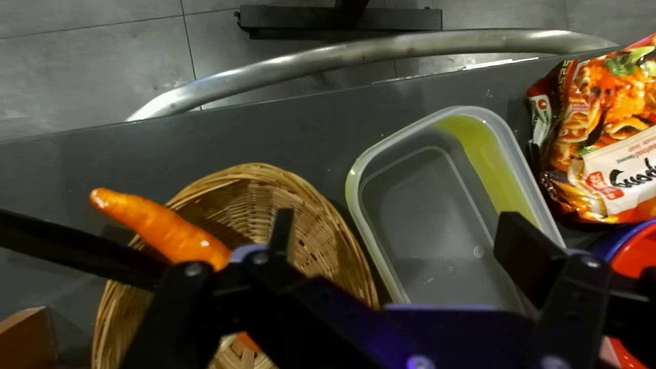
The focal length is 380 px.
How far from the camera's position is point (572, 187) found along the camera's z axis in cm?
27.8

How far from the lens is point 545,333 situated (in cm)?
7.6

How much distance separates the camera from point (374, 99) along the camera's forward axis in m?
0.300

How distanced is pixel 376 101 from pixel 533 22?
1.250 m

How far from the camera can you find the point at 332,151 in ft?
0.969

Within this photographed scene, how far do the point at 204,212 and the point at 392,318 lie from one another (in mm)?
186

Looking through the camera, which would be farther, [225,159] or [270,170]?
[225,159]

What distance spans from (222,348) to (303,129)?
17.9cm

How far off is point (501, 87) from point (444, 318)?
0.892 feet

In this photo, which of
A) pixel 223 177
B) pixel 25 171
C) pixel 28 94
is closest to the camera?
pixel 223 177

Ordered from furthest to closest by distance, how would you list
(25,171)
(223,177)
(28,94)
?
1. (28,94)
2. (25,171)
3. (223,177)

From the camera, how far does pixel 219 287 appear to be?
10.9cm

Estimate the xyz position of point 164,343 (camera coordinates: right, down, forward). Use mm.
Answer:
(-35, 34, 82)

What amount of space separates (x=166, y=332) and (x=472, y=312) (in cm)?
7.4

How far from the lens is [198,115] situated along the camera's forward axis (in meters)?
0.283

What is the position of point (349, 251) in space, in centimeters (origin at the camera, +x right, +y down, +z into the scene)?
(1.4, 4.1, 23.6)

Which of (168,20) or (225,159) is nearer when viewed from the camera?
(225,159)

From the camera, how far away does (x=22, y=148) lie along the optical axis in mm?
273

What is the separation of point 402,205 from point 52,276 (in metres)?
0.271

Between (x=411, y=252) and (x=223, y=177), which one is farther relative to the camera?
(x=411, y=252)

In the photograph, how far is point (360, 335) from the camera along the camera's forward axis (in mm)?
77

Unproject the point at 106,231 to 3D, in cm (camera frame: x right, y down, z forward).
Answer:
(-16.4, 3.4, 28.0)

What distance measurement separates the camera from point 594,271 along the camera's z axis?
0.360ft
